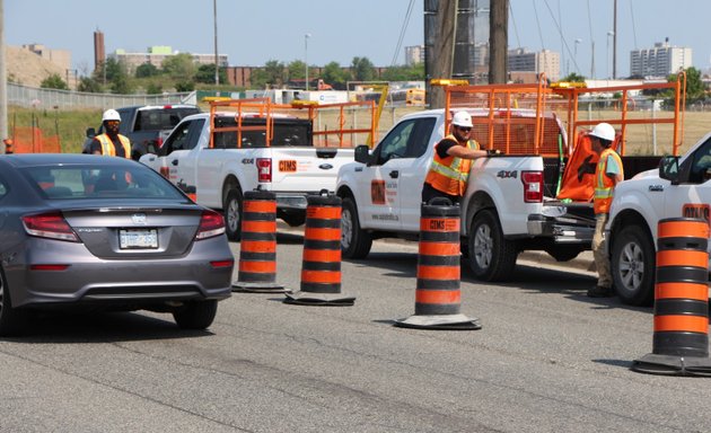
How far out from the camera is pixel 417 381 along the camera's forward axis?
871 centimetres

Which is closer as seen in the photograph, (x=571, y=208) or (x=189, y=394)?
(x=189, y=394)

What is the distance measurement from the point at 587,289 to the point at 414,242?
664 cm

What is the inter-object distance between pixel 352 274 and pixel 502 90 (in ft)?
9.53

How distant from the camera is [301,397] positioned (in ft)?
26.6

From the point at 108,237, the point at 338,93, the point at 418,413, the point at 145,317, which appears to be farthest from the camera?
the point at 338,93

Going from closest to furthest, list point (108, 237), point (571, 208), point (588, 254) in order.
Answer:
point (108, 237) < point (571, 208) < point (588, 254)

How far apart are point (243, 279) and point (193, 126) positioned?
9.49m

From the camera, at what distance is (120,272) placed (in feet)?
32.7

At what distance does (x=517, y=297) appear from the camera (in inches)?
556

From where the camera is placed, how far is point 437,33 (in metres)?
21.7

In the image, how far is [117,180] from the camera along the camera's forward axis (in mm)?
10961

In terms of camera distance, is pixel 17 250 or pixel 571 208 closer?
pixel 17 250

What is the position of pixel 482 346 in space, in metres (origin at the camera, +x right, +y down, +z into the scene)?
(1.00, 1.03, 10.38)

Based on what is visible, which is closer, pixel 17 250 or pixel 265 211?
pixel 17 250

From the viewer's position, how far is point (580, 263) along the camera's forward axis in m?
17.9

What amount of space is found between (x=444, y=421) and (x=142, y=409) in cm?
176

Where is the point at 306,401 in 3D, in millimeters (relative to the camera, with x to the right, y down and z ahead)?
(-297, 1122, 7957)

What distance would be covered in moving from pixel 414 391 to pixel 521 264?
10.1m

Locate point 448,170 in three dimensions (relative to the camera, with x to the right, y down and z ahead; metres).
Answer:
(1.10, -0.54, 15.58)

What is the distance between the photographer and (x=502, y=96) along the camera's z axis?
1698 cm

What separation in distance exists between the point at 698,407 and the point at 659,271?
146 centimetres

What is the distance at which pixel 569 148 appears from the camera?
1642cm
